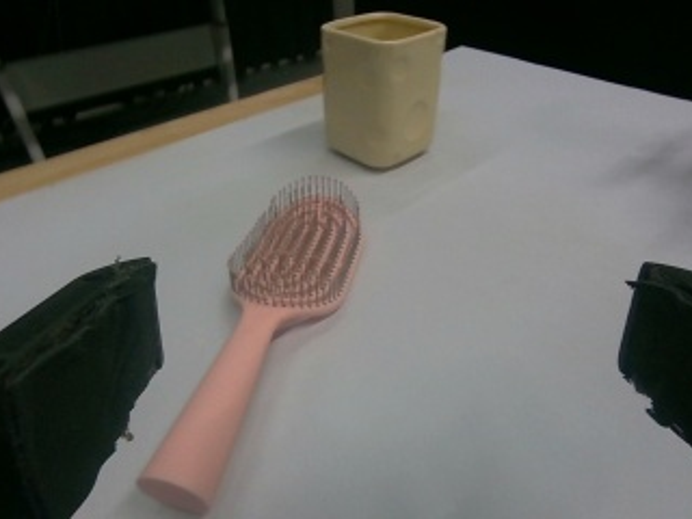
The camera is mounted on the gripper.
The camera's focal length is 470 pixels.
- Find the depth of the brush at pixel (267, 314). Give it in inches.
- about 9.9 inches
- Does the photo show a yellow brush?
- no
- Depth estimate for the point at (485, 33), please. Give it in inches.
- about 31.4 inches
- Out of the point at (546, 161) and the cup at pixel (383, 87), which one is the farther away?
- the point at (546, 161)
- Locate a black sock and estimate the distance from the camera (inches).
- no black sock in this image
